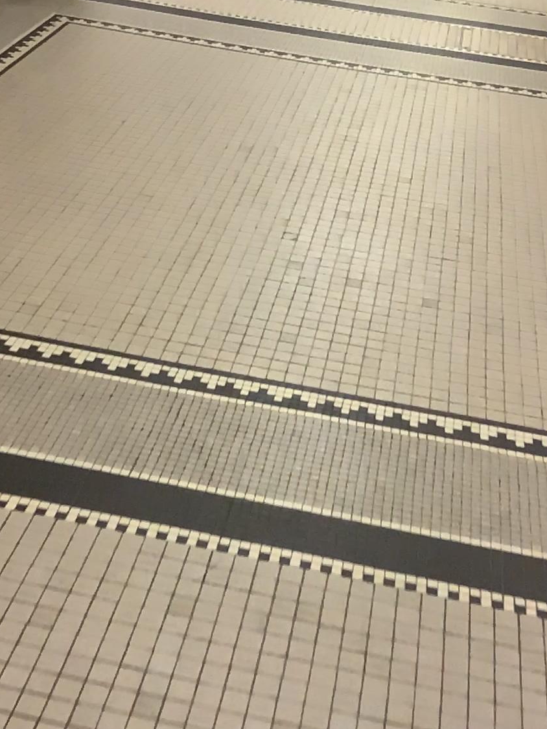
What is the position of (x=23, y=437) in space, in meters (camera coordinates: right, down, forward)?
(-0.53, 0.15, 2.18)

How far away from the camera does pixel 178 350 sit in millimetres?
2512

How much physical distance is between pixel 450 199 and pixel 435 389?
1.17 meters

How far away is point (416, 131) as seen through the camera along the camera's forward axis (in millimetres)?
3981

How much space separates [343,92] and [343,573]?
9.12ft

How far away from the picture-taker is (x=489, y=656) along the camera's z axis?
5.92 feet

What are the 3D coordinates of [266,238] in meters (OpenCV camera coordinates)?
(-0.02, -0.38, 3.07)

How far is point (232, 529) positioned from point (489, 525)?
54cm

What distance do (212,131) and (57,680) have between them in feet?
8.16

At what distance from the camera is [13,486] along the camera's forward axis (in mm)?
2045

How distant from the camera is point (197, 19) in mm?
4945

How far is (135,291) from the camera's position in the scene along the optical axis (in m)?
2.73

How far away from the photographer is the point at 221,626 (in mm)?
1803

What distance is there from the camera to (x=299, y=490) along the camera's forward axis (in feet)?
6.98

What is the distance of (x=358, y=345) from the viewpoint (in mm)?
2609

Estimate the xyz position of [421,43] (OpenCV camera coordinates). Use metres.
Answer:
(0.71, -1.53, 4.95)
